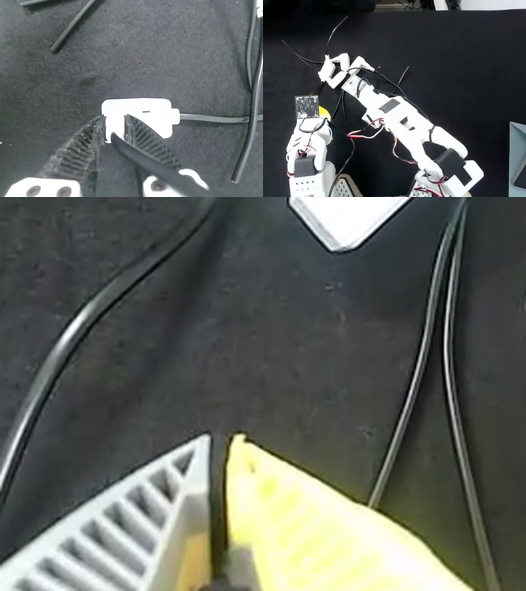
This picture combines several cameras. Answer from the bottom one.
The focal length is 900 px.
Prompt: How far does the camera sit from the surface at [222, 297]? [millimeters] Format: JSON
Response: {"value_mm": 228}

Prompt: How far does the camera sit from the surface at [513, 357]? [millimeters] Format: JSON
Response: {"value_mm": 216}

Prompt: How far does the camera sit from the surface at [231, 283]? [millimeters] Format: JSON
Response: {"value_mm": 229}

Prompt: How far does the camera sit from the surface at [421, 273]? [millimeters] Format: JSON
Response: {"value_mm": 227}

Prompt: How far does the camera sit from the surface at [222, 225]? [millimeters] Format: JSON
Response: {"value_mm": 236}

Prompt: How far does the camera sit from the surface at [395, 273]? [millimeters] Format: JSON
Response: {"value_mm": 227}

